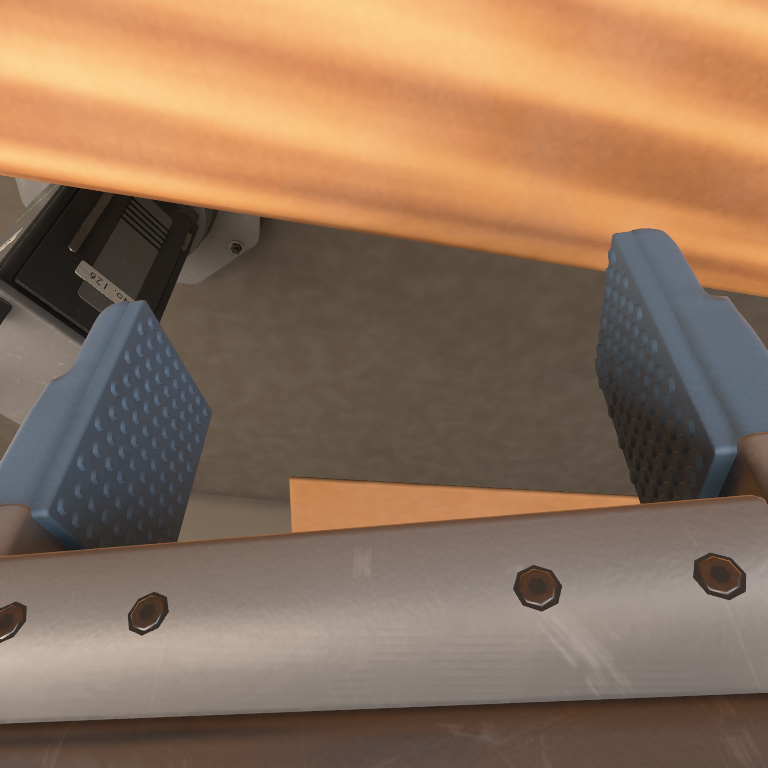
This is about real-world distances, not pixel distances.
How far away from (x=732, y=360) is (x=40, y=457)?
0.353 feet

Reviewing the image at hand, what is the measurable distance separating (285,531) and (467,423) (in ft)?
1.936

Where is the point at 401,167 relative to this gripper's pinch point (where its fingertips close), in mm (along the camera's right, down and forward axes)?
(5, -47, 25)

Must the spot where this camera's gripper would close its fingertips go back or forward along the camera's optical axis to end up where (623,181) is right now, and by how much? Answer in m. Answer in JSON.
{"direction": "forward", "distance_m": 0.027}

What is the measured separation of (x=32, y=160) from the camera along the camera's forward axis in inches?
6.10

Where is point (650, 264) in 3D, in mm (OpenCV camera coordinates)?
(47, -21, 102)

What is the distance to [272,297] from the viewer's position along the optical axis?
3.668 ft

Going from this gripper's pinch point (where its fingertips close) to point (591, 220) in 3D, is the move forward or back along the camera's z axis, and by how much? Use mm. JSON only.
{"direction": "forward", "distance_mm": 36}

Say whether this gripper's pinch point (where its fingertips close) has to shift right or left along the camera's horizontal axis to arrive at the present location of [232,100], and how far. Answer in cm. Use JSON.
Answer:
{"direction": "left", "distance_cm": 3.7}

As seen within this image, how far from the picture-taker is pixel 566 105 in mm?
144

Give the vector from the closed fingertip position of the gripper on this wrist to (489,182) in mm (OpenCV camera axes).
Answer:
(29, -44, 28)

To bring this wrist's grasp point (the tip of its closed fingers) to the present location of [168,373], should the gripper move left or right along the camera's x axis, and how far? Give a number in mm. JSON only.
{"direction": "left", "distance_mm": 47}

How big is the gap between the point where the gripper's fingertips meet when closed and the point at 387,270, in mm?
961

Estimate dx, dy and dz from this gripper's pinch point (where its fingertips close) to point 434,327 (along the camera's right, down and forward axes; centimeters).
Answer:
(10.2, -10.3, 104.0)

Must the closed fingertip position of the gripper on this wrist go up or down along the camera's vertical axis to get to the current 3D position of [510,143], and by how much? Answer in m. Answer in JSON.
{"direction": "up", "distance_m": 0.051}

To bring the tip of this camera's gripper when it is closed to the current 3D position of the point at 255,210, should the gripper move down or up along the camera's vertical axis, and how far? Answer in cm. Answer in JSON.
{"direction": "up", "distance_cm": 3.9}

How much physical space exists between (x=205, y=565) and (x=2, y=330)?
61.8 centimetres

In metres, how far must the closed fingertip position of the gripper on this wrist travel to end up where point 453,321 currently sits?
1.044

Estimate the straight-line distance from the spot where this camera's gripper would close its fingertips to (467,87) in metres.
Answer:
0.065

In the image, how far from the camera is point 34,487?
91 millimetres
